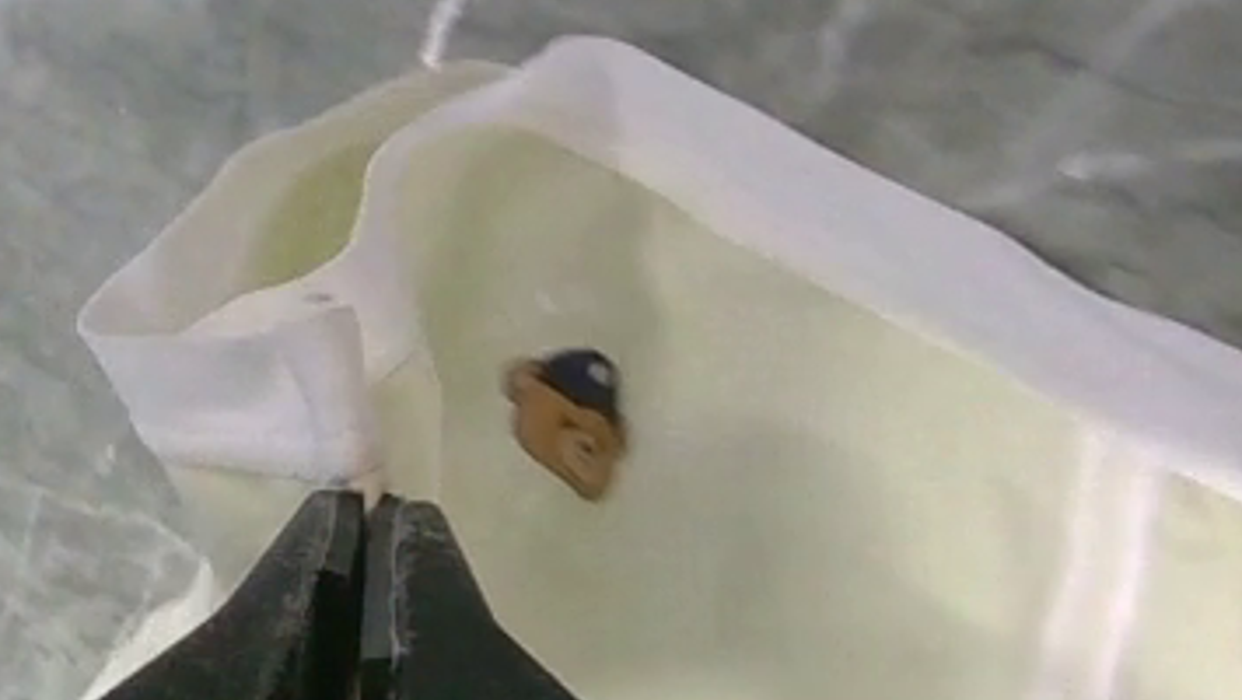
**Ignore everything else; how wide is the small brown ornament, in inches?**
Maybe 0.6 inches.

